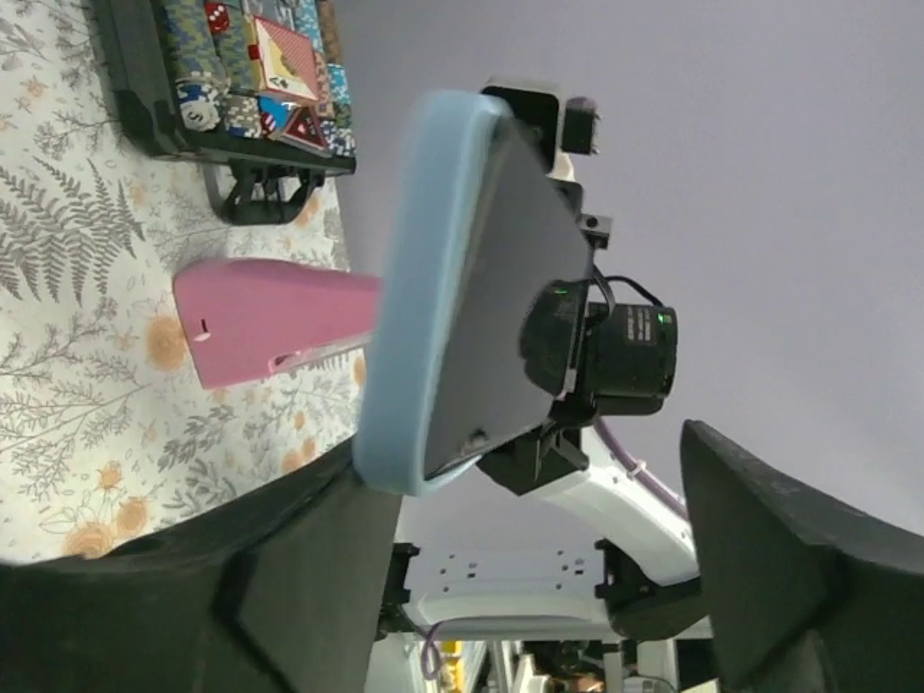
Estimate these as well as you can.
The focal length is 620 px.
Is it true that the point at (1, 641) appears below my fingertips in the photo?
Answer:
Yes.
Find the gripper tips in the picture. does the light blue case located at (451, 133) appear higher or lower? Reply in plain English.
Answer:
In the picture, the light blue case located at (451, 133) appears higher than the gripper tips.
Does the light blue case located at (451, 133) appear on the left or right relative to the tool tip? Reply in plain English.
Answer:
Relative to my fingers, the light blue case located at (451, 133) is on my left.
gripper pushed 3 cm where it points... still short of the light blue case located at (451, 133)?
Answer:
No
